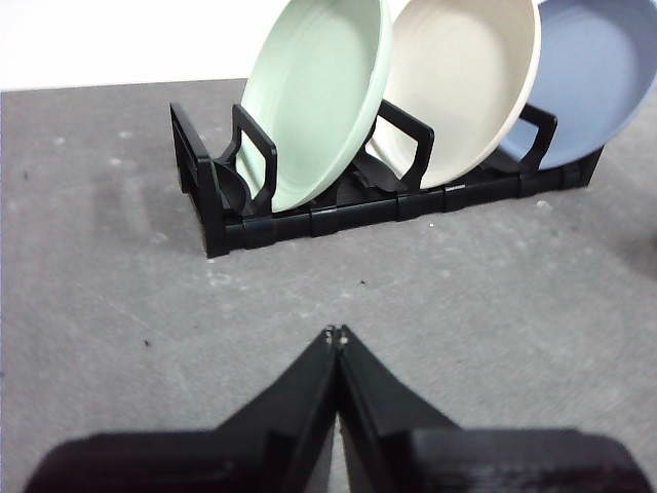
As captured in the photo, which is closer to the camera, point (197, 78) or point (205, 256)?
point (205, 256)

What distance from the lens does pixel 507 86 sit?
0.367 metres

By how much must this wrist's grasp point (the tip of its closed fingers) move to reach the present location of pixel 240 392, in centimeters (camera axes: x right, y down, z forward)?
(-5.0, 5.0, 11.3)

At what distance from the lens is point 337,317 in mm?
297

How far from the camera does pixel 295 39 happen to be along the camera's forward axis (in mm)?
419

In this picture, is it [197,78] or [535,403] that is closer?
[535,403]

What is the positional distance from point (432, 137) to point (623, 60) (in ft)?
0.722

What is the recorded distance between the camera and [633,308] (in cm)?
32.7

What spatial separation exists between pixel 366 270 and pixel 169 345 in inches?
5.66

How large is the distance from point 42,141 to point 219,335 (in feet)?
1.131

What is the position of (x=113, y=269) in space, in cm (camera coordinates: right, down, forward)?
(-15.2, 1.5, 32.0)

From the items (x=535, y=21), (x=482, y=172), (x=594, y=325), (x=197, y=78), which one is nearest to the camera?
(x=594, y=325)

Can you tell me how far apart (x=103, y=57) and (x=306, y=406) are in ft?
2.267

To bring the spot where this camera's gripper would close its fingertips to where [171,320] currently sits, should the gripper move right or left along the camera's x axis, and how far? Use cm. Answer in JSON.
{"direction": "left", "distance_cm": 10.0}

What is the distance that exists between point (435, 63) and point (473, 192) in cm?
13.0

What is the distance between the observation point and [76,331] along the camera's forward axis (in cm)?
27.1

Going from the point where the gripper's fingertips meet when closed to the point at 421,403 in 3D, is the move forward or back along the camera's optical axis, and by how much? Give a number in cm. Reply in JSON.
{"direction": "back", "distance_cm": 4.5}

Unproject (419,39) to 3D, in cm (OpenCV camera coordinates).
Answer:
(8.1, -20.2, 45.7)

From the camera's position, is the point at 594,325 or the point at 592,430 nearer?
the point at 592,430

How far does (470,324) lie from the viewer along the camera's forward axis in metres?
0.301

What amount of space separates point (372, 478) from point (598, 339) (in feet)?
0.892

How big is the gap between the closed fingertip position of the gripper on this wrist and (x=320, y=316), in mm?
166

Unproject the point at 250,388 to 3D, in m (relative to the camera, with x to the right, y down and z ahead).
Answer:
(-0.045, 0.075, 0.248)

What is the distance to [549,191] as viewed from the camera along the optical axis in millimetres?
473

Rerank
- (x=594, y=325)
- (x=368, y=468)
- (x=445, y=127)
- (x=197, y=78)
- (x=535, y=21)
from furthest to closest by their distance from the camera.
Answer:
(x=197, y=78), (x=445, y=127), (x=535, y=21), (x=594, y=325), (x=368, y=468)

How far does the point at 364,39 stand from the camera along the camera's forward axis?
13.87 inches

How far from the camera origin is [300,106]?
40.6 centimetres
